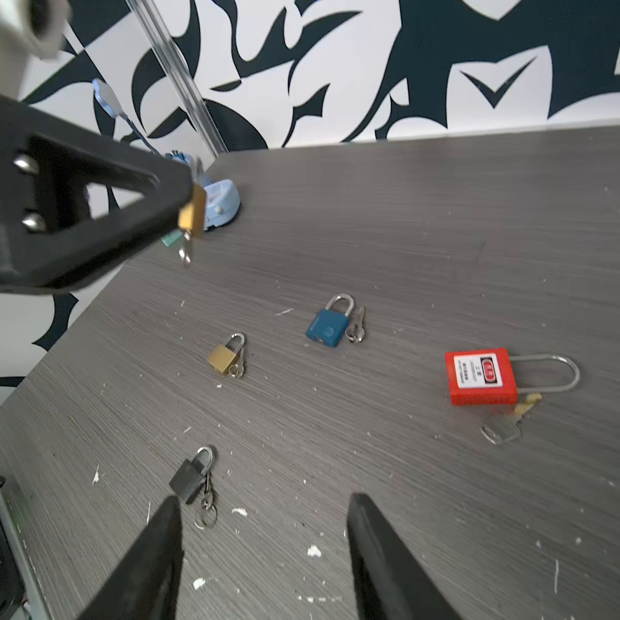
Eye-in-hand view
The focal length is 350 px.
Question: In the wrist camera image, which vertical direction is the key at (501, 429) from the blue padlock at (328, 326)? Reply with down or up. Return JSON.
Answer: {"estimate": "down"}

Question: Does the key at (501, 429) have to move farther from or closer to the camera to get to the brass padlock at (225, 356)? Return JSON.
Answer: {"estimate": "farther"}

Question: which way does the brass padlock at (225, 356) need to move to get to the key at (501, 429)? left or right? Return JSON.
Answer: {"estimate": "right"}

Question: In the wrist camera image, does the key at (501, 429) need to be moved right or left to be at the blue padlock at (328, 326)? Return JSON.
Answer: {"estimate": "left"}

